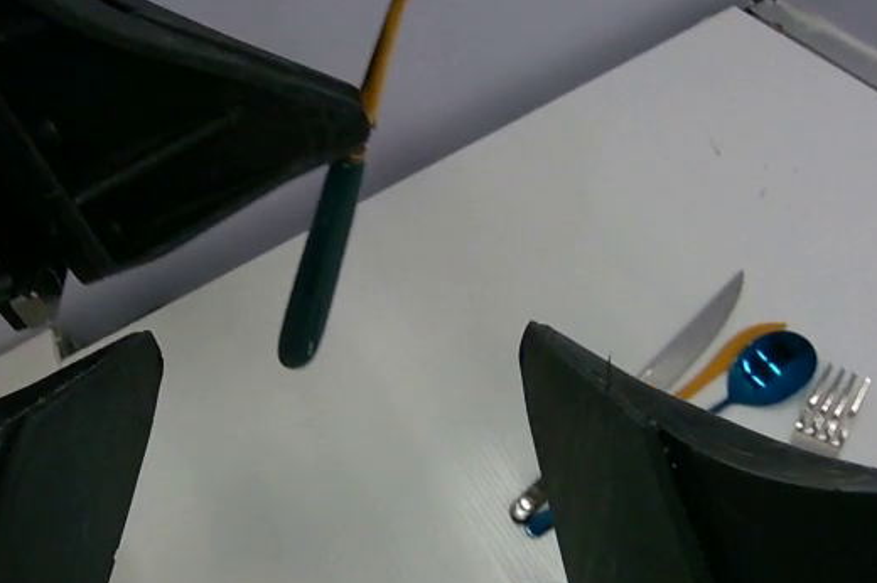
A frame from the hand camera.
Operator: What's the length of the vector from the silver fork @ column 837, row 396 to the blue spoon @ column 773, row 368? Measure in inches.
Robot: 1.7 inches
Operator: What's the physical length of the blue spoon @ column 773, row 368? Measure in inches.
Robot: 2.2 inches
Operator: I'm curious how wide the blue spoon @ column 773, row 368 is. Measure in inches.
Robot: 1.4 inches
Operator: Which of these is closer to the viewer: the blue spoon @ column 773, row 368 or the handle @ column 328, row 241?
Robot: the handle
